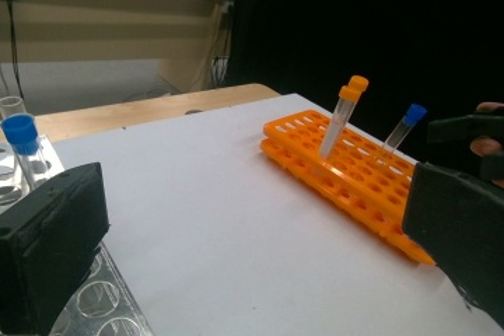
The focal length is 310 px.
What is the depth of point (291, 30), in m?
1.356
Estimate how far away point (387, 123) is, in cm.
109.1
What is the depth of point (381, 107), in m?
1.096
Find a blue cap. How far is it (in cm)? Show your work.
Location: (18, 129)
Edges: (13, 114), (32, 153)
Size in pixels = √((32 − 13)² + (153 − 114)²) = 43 px
Actual size ≈ 2.4 cm
Distance = focal length × actual size ÷ size in pixels = 310 × 2.4 ÷ 43 = 17.3 cm
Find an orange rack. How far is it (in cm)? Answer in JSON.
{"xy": [361, 178], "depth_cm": 34.6}
